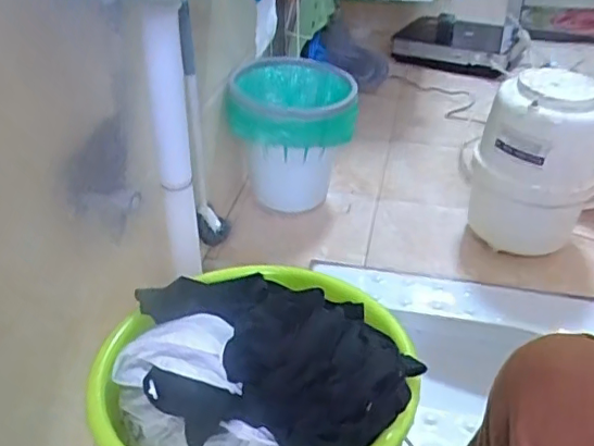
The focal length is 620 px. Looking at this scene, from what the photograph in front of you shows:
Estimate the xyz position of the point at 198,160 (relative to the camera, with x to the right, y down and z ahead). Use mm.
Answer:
(-183, -116, 1150)

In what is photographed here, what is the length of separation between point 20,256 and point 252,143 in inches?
25.97

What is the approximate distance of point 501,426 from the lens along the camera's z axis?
1.376 ft

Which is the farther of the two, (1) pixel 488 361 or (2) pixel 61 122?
(1) pixel 488 361

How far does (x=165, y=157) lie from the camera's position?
90.4 cm

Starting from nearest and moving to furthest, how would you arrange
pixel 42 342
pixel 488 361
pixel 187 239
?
pixel 42 342, pixel 187 239, pixel 488 361

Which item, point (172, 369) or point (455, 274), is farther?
point (455, 274)

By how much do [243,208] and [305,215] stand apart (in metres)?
0.147

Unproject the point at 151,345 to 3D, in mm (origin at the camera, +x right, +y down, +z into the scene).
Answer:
(-140, 117, 596)

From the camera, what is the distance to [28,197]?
679mm

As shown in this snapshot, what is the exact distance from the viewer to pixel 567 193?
3.656 ft

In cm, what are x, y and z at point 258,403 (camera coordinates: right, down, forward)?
(-3.3, 15.5, 53.6)

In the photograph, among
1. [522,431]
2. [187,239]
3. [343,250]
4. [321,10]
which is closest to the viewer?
[522,431]

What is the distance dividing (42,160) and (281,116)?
1.918 feet

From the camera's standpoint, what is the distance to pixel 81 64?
731 mm

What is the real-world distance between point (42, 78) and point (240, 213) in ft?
2.354

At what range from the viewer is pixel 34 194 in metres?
0.692

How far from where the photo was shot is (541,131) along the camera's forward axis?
3.439ft

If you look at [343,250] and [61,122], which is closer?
[61,122]

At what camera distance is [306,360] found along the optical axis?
20.78 inches

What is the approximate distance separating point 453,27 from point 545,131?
4.027ft

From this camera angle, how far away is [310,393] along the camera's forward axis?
522mm

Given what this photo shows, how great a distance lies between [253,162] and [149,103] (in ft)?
1.564
